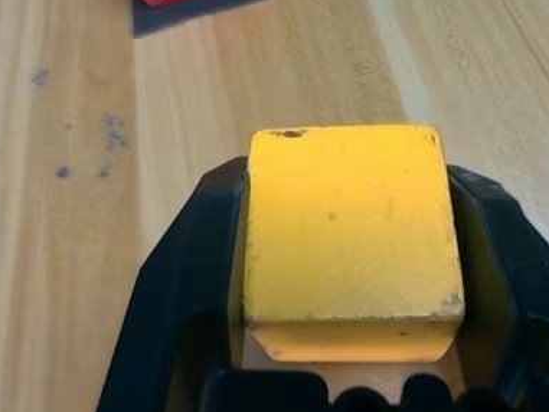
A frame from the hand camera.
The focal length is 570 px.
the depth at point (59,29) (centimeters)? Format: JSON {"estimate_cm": 20.3}
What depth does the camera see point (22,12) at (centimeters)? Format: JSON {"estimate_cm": 21.4}
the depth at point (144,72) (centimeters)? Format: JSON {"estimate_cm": 18.3}
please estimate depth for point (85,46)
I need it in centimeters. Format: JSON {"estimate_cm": 19.6}
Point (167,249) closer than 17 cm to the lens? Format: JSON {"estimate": true}
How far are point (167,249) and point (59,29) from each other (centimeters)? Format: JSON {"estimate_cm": 15.0}
